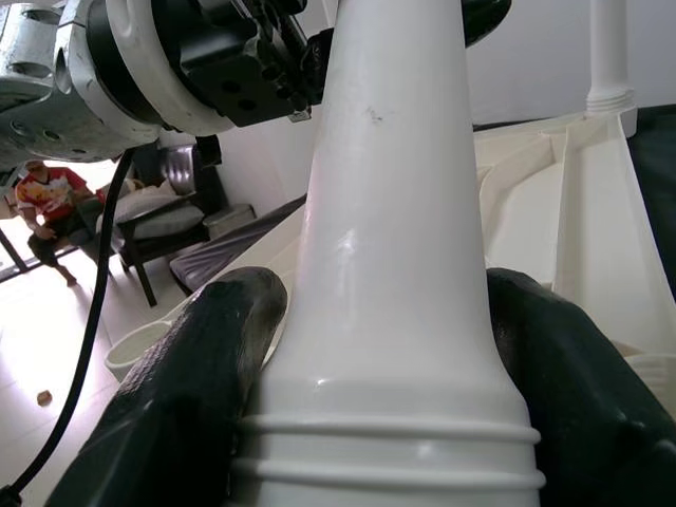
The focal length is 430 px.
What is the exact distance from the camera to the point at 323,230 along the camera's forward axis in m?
0.077

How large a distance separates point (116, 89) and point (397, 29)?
0.116 m

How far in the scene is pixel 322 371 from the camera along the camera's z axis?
0.201 ft

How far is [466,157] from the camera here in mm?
84

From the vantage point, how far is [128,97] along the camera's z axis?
0.161m

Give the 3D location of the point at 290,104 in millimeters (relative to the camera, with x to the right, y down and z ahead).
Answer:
(-17, -53, 156)

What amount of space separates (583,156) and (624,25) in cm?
15.4

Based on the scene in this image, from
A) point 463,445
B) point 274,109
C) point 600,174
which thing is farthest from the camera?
point 600,174

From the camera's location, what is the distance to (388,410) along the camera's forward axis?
5.7 cm

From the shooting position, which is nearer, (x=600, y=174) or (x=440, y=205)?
(x=440, y=205)

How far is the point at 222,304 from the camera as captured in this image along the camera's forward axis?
0.072 meters

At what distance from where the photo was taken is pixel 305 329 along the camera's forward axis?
68 mm

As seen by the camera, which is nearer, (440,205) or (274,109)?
(440,205)

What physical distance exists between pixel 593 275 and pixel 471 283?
240mm

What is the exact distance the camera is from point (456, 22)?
0.103m

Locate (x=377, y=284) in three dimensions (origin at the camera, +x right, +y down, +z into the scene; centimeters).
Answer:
(0.6, 0.6, 6.7)

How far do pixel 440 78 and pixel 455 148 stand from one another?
18 mm
